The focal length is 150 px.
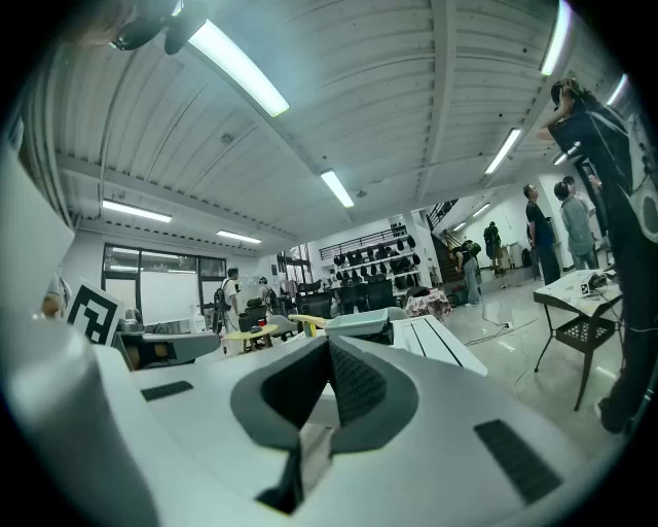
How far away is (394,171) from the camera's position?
2.50 metres

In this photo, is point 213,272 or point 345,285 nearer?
point 345,285

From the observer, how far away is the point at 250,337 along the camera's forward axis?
3.974 feet

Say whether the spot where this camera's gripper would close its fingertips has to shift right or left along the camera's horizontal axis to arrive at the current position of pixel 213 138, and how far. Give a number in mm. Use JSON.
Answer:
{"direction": "left", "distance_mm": 1315}

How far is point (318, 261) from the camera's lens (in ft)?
16.53

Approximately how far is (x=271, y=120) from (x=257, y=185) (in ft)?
3.93

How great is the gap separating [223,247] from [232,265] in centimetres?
59.5

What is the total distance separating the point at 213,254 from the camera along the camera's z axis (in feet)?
13.08

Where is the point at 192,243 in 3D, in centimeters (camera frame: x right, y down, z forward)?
(-359.1, -45.1, 328.8)

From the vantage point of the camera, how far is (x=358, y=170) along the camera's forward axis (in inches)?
93.97

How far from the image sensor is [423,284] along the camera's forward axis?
3.13 metres

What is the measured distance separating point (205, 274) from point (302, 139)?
4.22 metres

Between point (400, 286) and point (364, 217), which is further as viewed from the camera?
point (364, 217)

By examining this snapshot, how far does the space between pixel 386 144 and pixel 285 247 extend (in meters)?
3.64

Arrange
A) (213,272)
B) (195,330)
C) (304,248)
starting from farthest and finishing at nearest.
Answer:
(304,248), (213,272), (195,330)

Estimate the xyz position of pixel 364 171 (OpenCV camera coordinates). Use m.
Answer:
(0.614, -1.545, 2.427)

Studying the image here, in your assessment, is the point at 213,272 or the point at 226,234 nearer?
the point at 226,234

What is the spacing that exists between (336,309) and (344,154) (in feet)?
8.93

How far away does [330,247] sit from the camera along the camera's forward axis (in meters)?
5.12

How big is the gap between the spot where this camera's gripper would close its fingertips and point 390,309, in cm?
115.3

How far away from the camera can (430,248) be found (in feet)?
15.14

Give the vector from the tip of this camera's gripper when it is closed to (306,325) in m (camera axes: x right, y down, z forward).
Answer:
(-0.089, 0.229, 0.528)

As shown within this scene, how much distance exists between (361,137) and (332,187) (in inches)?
32.47

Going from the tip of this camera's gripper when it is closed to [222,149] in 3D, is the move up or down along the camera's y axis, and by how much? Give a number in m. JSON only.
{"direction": "up", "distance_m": 1.410}

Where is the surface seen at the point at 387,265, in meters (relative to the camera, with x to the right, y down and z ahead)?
(1.291, 0.100, 3.312)

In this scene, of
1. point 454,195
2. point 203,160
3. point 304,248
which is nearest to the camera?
point 203,160

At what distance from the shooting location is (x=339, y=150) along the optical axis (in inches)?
75.37
